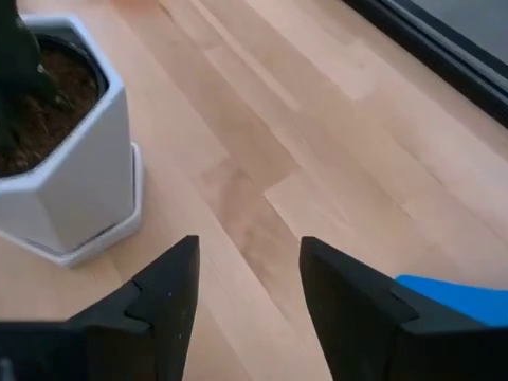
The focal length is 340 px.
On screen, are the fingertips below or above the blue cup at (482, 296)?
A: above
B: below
A
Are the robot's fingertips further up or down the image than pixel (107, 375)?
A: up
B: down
A
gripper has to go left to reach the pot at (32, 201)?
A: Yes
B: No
A
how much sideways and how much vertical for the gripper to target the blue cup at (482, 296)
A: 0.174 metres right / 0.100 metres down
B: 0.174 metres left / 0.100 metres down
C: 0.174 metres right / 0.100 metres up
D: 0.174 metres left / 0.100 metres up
A
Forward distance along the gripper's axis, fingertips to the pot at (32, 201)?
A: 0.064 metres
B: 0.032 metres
A
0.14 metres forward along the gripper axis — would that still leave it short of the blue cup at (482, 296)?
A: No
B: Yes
A
